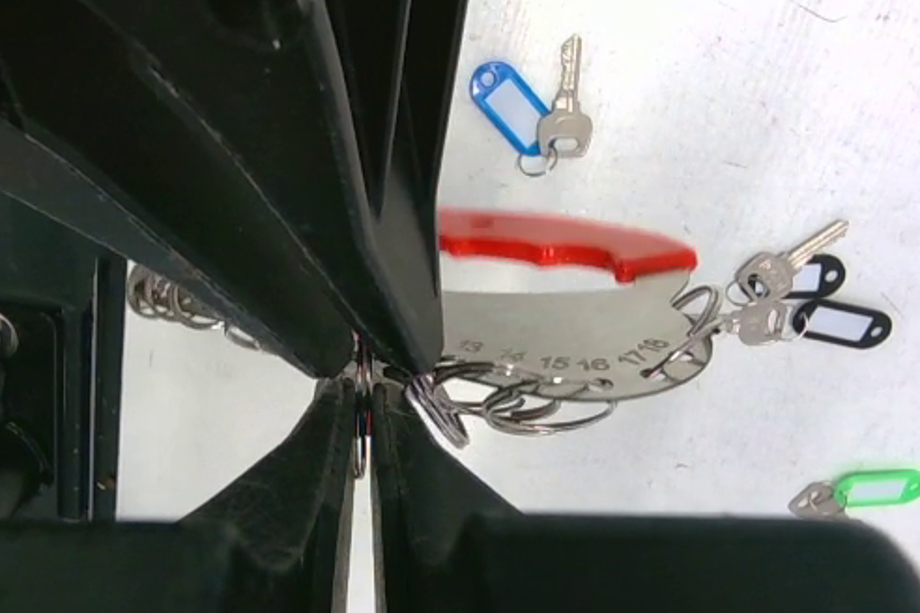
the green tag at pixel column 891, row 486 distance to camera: 15.5 in
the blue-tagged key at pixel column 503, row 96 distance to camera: 13.0 in
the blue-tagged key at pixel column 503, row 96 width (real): 0.9 in
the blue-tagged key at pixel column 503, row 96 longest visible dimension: 1.6 in
